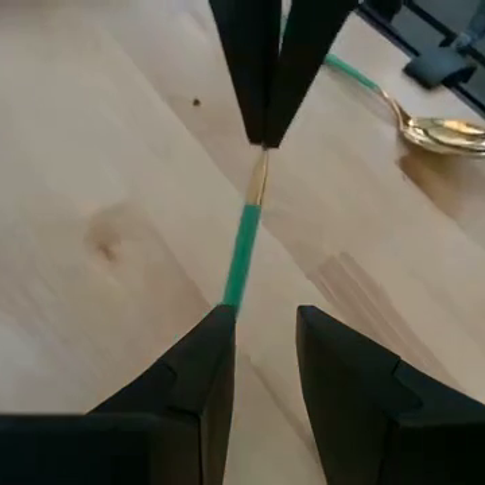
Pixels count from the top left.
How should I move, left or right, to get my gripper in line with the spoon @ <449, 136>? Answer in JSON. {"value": "right"}
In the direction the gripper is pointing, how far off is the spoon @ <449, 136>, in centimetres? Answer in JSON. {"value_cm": 15.6}
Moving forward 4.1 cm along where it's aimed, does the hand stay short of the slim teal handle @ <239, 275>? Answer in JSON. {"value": true}
